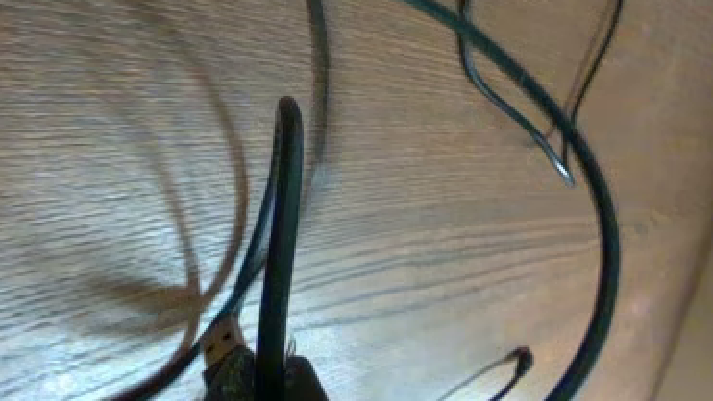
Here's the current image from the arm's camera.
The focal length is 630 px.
Q: need distance pixel (327, 307) to pixel (43, 296)
Give it in centimeters. Roughly is fine. Reply in plain English.
A: The distance of pixel (327, 307) from pixel (43, 296) is about 11cm.
Q: Q: distance between pixel (665, 110) and pixel (383, 388) in centimeters? Roughly is fine. Reply in plain English.
A: In the real scene, pixel (665, 110) and pixel (383, 388) are separated by 34cm, point to point.
Q: From the camera's point of view, which is nearer: pixel (350, 106) or pixel (665, 110)? Reply in plain English.
A: Of pixel (350, 106) and pixel (665, 110), the lower depth value goes to pixel (350, 106).
Q: How much farther into the scene does pixel (318, 87) lie than pixel (43, 296) in centimeters? Roughly is fine. Reply in plain English.
A: Pixel (318, 87) is more remote from the camera than pixel (43, 296) by 5cm.
Q: Give me the range from the camera to pixel (327, 307). Give it in centimeters. Roughly is fine. Reply in plain English.
A: Pixel (327, 307) appears at a camera distance of 23cm.
Q: need distance pixel (43, 325) to pixel (318, 87)
Give it in centimeters. Roughly is fine. Reply in plain English.
A: From pixel (43, 325) to pixel (318, 87) it is 10cm.
